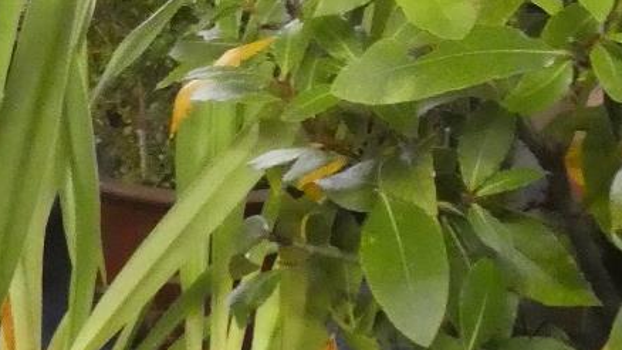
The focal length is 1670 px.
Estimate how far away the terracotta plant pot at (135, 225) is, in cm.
218.0
